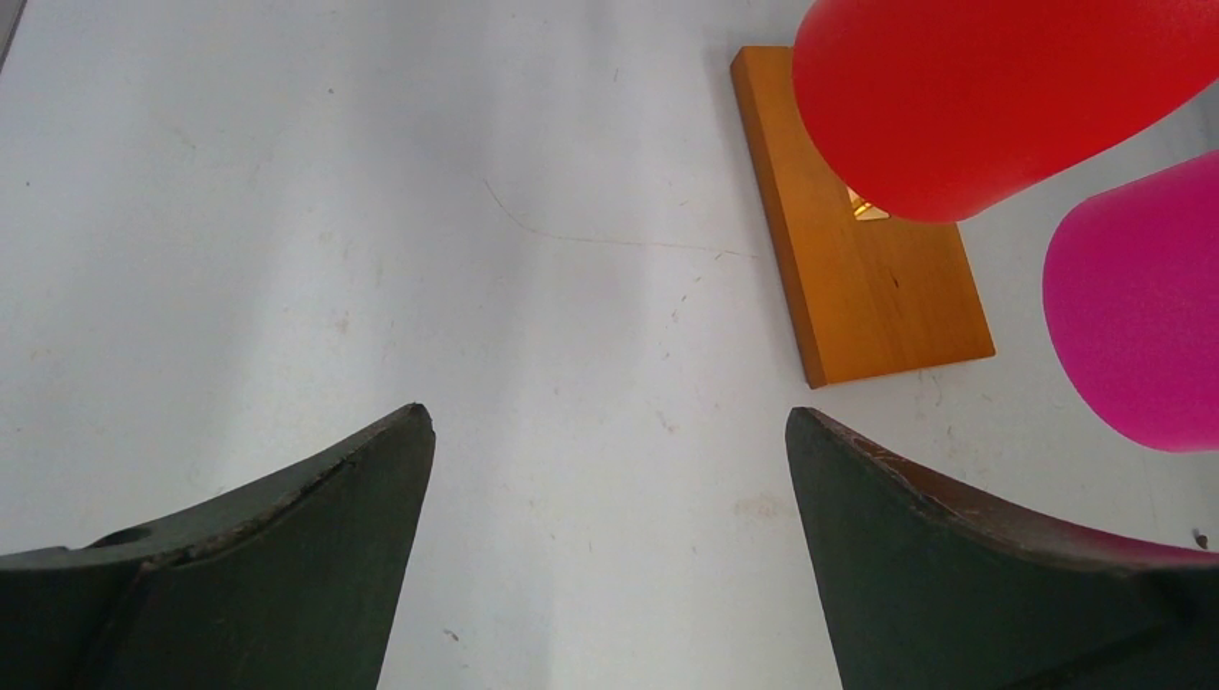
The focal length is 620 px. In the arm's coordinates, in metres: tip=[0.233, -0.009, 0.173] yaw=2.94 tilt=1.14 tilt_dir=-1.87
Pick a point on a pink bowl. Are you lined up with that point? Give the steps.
Pink bowl: pixel (1132, 259)
Going straight down, the gripper lands at: (533, 461)
Gap right in the image ≈ 0.140 m
Gap up in the image ≈ 0.044 m
Image right, in the arm's axes = (cos(yaw), sin(yaw)) = (cos(2.94), sin(2.94)) = (-0.980, 0.200)
Image up, in the arm's axes = (-sin(yaw), cos(yaw)) = (-0.200, -0.980)
Move = gap right * image right + gap up * image up = 0.140 * (-0.980, 0.200) + 0.044 * (-0.200, -0.980) = (-0.146, -0.015) m
New position = tip + move = (0.233, -0.009) + (-0.146, -0.015) = (0.087, -0.024) m
Distance to move = sqrt((-0.146)^2 + (-0.015)^2) = 0.147 m
Lined up (within 0.02 m)? 0.147 >= 0.02, so no
